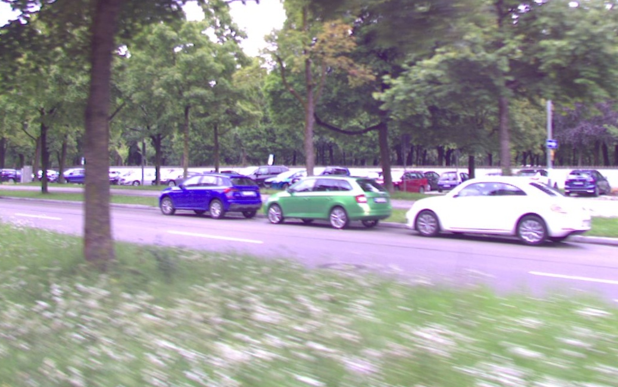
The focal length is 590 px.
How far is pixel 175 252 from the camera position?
1151 centimetres

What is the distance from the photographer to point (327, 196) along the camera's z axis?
16.7 meters

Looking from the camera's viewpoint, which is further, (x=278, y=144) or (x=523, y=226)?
(x=278, y=144)

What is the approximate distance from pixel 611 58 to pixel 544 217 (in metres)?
5.21

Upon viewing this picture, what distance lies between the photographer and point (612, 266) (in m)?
10.2

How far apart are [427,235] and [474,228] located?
4.08 feet

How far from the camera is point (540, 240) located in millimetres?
12821

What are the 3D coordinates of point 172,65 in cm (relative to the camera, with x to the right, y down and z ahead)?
(-602, -549, 2574)

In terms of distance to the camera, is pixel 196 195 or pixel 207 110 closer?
pixel 196 195

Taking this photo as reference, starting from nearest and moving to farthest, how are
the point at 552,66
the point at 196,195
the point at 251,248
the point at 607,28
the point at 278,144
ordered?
the point at 251,248 < the point at 607,28 < the point at 552,66 < the point at 196,195 < the point at 278,144

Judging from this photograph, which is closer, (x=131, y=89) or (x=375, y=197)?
(x=375, y=197)

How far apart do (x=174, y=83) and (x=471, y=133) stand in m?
14.7

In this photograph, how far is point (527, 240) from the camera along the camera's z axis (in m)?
13.0

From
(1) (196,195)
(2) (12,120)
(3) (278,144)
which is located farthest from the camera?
(3) (278,144)

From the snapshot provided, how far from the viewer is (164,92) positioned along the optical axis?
24399 mm

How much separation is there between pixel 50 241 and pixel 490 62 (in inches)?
434

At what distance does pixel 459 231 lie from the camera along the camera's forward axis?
14.0 meters

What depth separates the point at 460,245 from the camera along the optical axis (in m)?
13.5

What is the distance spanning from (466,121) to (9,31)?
2414 cm

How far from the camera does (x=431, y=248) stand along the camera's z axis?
12643 millimetres

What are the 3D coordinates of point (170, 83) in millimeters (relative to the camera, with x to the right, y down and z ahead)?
(-5612, -4342, 23691)

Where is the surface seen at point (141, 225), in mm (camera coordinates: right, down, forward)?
(-5091, 916, 18109)

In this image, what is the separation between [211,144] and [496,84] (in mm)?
23513
